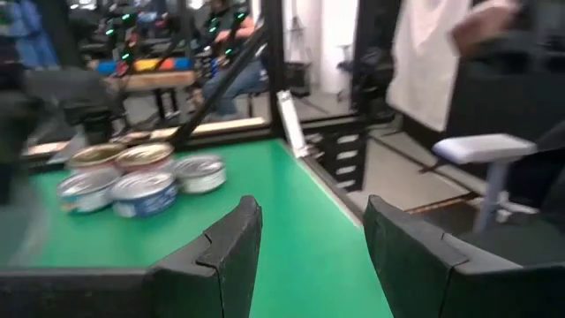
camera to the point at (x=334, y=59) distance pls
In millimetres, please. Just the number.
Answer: 4139
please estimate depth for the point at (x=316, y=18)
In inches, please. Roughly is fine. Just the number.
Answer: 166
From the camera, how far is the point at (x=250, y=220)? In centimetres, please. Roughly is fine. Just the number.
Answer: 8
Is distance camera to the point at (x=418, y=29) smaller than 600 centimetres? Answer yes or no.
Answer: Yes.
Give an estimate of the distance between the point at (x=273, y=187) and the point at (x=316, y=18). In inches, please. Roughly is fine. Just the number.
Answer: 172
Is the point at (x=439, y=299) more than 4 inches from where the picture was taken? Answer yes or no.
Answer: No.
